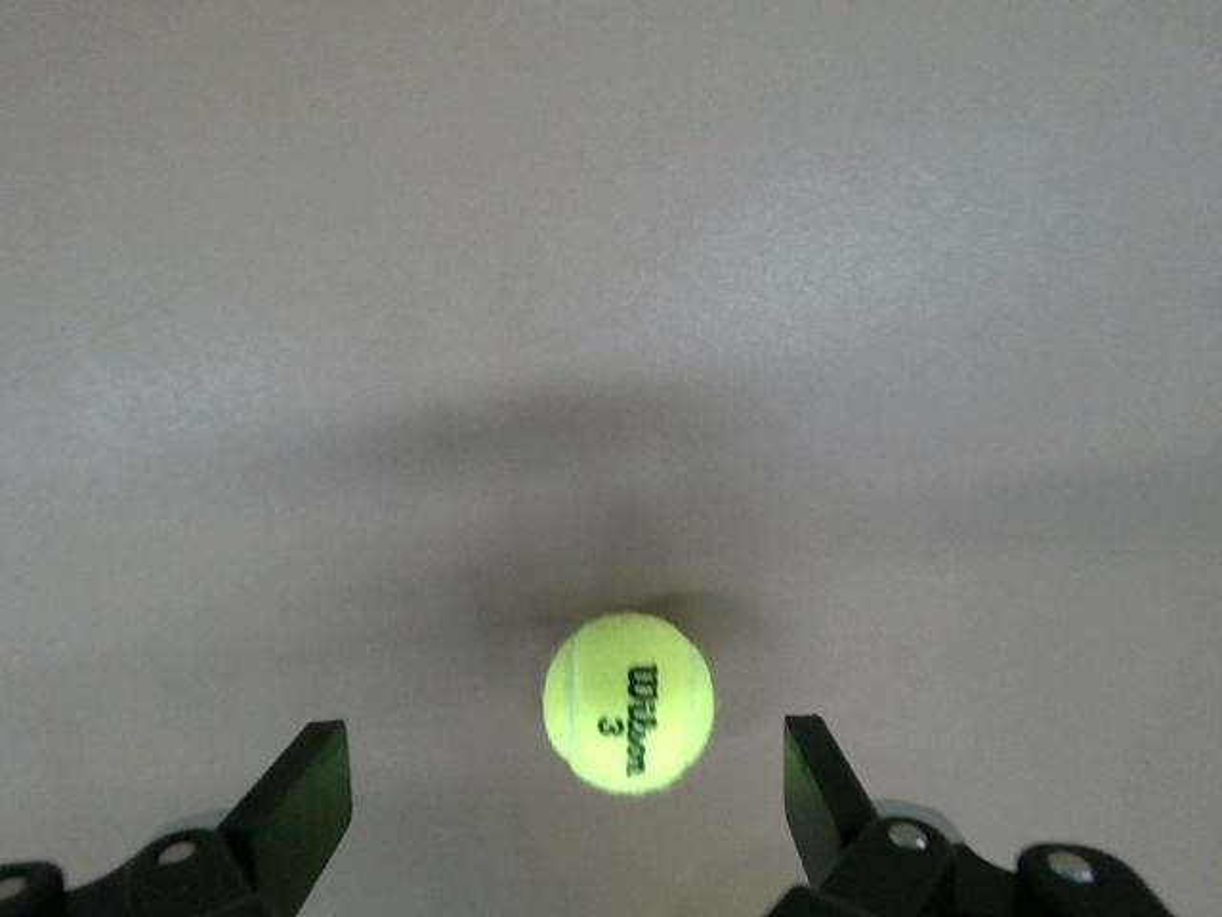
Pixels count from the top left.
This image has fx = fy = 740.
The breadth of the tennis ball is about 6 centimetres.
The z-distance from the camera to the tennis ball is 27 centimetres.
